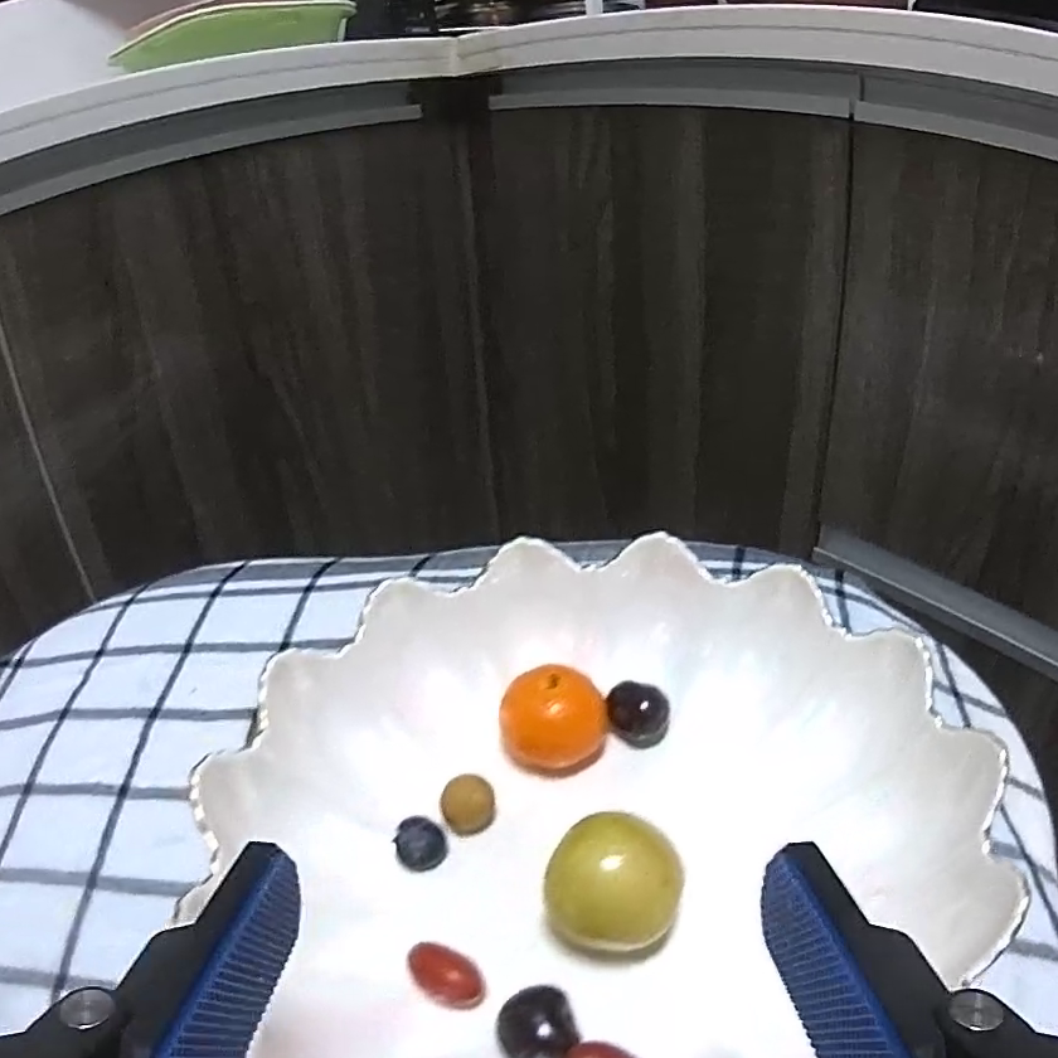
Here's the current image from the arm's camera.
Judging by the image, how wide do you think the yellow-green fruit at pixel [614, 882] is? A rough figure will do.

2in wide.

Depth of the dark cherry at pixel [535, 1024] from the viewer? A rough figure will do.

Somewhere near 9in.

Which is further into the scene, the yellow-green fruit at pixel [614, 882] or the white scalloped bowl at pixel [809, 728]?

It would be the white scalloped bowl.

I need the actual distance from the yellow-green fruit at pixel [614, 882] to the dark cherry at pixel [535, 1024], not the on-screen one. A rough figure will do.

About 2in.

